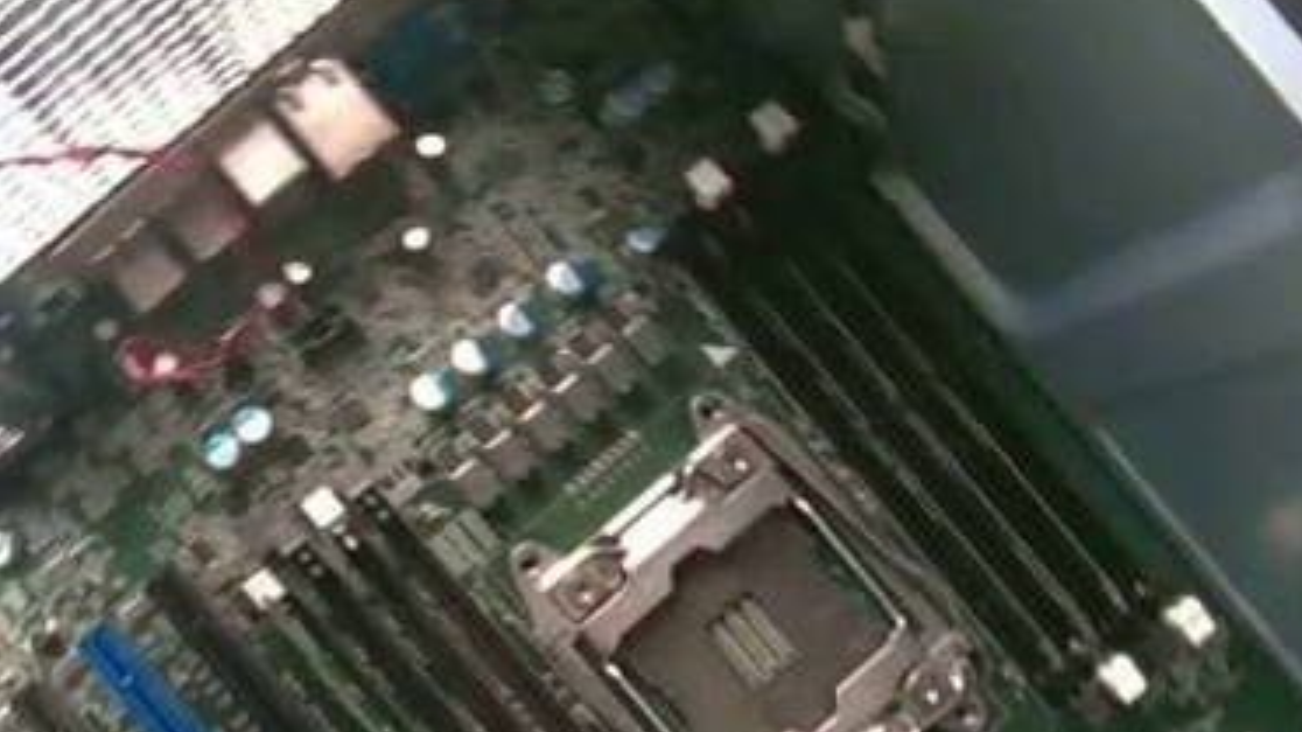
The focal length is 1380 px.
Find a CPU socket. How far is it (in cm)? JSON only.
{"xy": [768, 642], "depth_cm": 32.7}
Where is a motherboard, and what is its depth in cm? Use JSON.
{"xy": [544, 586], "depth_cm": 32.6}
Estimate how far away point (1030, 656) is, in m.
0.325
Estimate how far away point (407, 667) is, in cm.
32.4
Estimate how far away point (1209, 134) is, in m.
0.215
